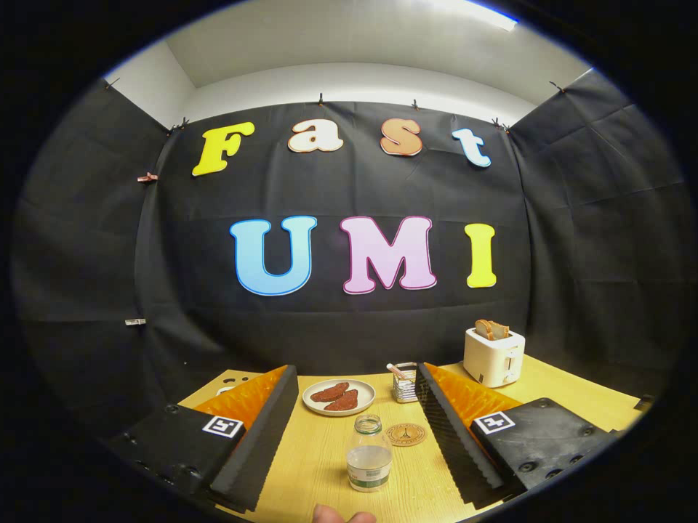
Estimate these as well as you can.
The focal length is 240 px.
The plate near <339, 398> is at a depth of 53.2 cm.
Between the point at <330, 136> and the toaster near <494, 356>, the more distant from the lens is the point at <330, 136>.
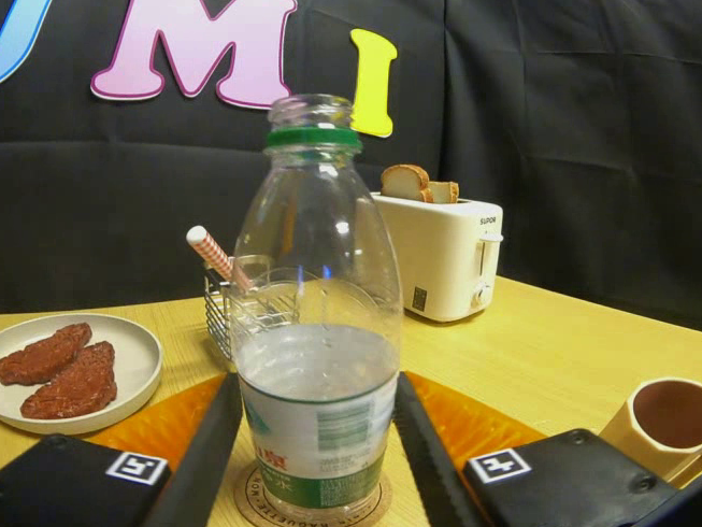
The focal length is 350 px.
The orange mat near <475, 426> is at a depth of 10.1 cm.
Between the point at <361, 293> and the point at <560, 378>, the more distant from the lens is the point at <560, 378>.
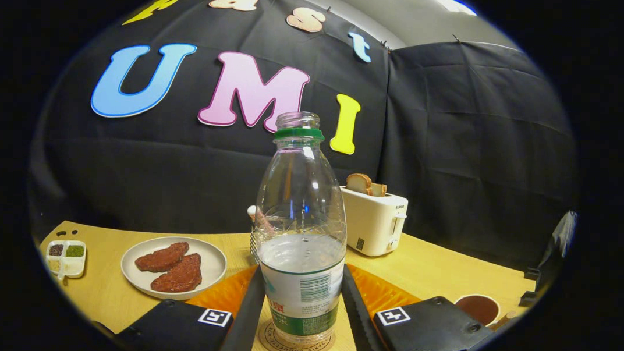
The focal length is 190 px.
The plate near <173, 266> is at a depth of 21.9 cm.
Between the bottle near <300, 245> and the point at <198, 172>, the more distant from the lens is the point at <198, 172>.
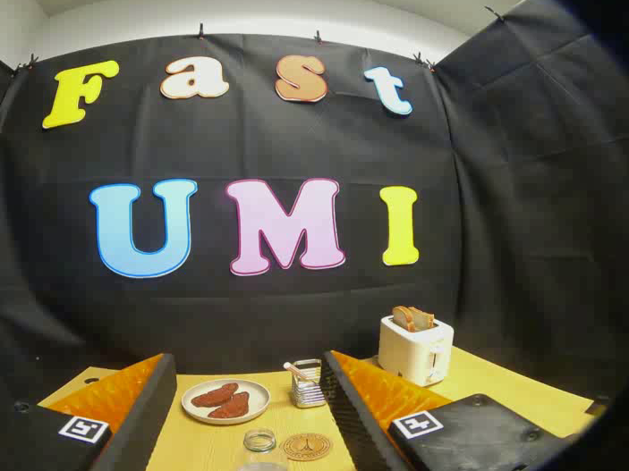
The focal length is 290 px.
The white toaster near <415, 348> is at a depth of 56.4 cm.
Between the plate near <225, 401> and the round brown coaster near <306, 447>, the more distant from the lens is the plate.
